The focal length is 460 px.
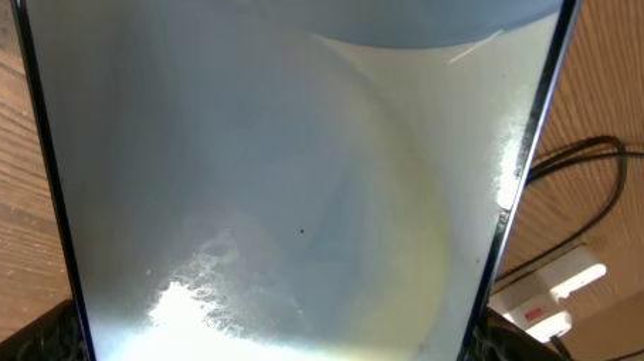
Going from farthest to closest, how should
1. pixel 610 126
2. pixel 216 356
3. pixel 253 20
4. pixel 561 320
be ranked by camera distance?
pixel 561 320 → pixel 610 126 → pixel 216 356 → pixel 253 20

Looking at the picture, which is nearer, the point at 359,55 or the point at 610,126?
the point at 359,55

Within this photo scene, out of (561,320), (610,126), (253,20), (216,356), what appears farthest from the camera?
(561,320)

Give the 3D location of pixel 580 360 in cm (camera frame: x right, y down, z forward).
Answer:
(42.9, 30.0, 81.1)

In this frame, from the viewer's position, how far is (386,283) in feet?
0.27

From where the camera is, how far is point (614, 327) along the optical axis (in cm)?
80.1

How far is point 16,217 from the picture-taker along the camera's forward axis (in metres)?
0.20

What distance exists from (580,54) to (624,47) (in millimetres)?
30

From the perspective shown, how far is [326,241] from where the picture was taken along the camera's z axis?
0.254 ft

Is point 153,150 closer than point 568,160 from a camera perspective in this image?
Yes

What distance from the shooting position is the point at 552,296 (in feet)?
1.64

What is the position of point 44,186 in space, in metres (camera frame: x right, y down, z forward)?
(-0.121, 0.003, 0.191)

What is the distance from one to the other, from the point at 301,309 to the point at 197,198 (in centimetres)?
2.8

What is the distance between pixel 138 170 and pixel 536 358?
6.8 cm

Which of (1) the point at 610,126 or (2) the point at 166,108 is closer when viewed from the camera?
(2) the point at 166,108

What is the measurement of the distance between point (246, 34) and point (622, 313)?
924 mm

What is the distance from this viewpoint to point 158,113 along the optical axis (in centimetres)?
6.6

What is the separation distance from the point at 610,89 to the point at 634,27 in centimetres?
4.7

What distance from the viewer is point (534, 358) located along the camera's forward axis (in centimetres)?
7.4

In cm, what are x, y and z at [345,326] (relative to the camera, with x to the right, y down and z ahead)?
(0.4, 2.6, 8.4)

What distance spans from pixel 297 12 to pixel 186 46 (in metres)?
0.02

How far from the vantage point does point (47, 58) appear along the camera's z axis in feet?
0.20

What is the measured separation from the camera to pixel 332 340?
0.281ft
